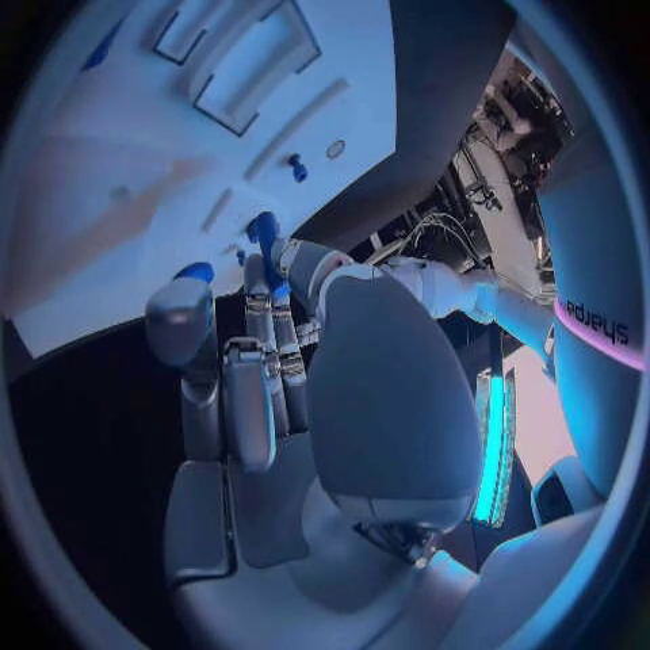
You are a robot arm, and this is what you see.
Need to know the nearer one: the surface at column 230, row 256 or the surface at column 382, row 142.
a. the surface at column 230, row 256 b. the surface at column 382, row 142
b. the surface at column 382, row 142
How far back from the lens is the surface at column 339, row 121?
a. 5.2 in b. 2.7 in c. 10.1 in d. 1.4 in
a. 5.2 in
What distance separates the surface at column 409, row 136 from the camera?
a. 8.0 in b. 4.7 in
a. 8.0 in
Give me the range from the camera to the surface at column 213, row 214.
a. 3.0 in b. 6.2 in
b. 6.2 in
